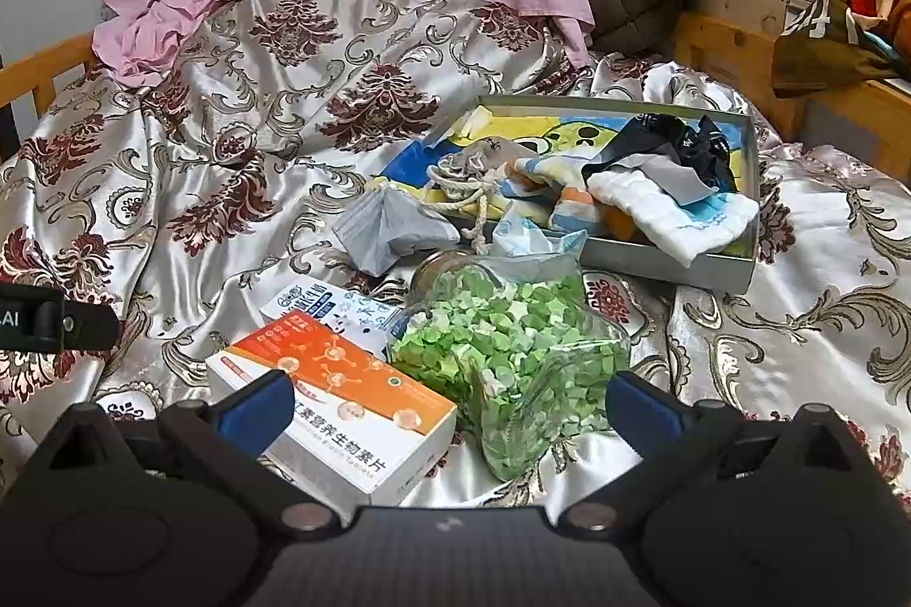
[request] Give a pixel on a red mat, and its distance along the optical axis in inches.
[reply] not in this picture
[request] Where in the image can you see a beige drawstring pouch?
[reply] (471, 169)
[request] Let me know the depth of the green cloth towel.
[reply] not in this picture
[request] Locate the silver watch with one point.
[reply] not in frame
